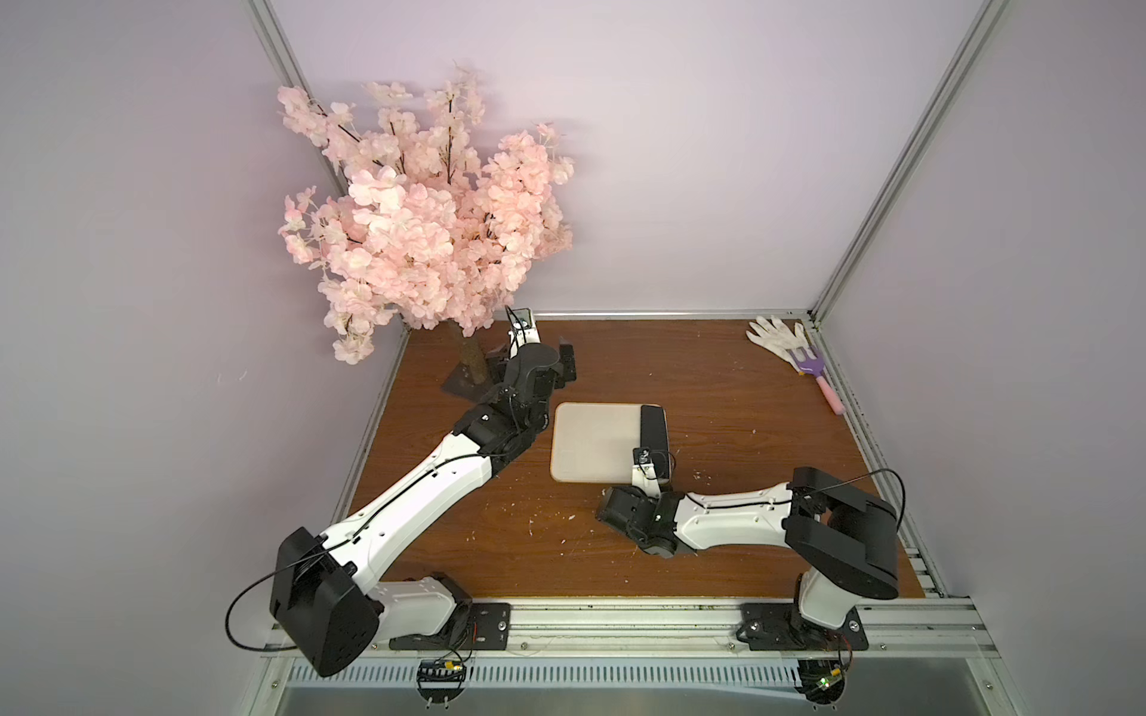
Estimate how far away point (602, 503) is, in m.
0.69
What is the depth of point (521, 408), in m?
0.56
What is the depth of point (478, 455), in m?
0.51
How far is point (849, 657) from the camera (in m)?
0.70
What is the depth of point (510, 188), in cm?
71.4
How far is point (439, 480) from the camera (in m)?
0.48
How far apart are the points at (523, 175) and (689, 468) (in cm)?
67.3
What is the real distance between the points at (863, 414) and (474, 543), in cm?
96.4
